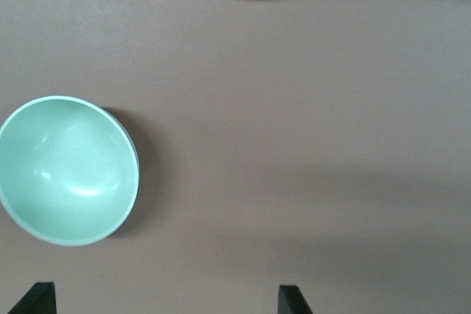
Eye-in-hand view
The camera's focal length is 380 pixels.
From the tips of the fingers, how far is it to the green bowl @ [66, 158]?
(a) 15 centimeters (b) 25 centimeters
(b) 25 centimeters
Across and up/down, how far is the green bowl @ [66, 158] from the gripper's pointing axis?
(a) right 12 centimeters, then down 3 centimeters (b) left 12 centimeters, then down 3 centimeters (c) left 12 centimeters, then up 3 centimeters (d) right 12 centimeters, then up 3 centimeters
(c) left 12 centimeters, then up 3 centimeters
